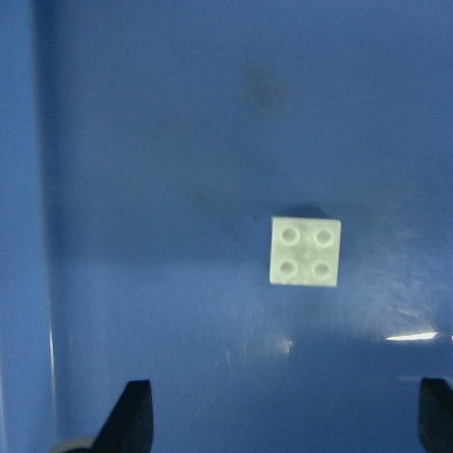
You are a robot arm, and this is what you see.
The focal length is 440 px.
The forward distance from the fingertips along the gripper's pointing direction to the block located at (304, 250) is 5 centimeters.
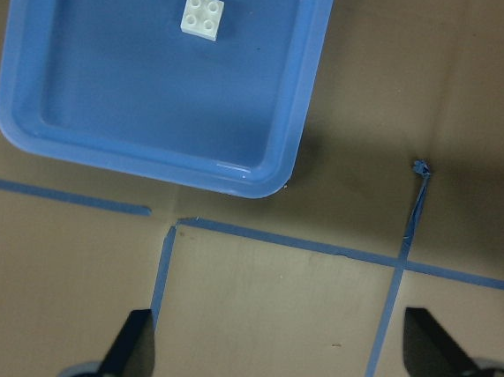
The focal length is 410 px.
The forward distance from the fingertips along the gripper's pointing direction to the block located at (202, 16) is 22 centimeters.
